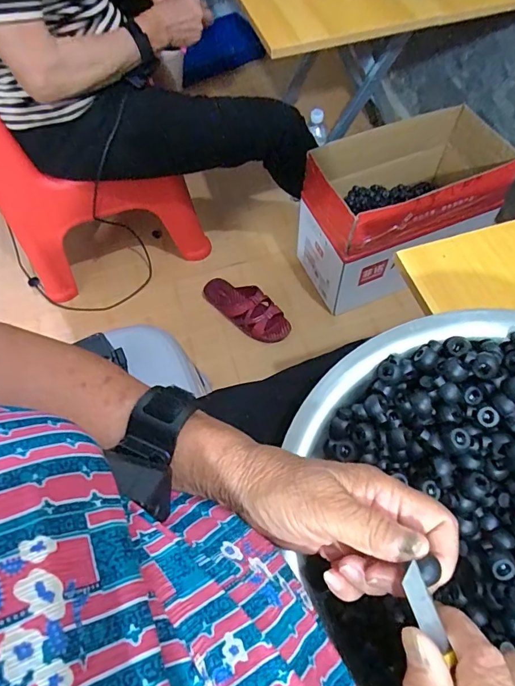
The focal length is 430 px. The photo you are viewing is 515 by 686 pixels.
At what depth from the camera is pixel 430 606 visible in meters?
0.219

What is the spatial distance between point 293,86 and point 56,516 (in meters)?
1.400

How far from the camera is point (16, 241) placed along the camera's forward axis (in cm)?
98.3

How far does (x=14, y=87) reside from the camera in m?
0.680

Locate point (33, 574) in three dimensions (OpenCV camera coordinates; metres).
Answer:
(-0.076, 0.078, 0.150)

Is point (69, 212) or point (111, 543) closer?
point (111, 543)

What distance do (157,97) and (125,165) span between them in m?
0.137

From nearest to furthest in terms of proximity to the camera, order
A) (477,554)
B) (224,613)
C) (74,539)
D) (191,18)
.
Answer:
(74,539)
(224,613)
(477,554)
(191,18)

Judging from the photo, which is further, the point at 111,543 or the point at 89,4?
the point at 89,4

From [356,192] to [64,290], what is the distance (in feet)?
2.400

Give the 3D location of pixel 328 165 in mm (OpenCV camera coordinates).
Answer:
(150, -374, 901)

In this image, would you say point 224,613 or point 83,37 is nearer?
point 224,613

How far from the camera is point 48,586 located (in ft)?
0.490

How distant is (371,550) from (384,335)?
0.163m

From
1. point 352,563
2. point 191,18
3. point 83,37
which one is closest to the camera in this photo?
point 352,563

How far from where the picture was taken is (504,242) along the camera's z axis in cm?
46.6

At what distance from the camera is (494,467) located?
303 mm

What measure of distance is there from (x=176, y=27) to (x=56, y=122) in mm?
271

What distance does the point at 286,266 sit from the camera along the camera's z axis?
3.567 feet

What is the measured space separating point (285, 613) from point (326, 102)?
1576 mm

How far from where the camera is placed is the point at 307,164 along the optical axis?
87.0cm

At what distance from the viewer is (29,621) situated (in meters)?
0.142

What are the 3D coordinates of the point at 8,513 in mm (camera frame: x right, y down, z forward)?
(-90, 62, 160)
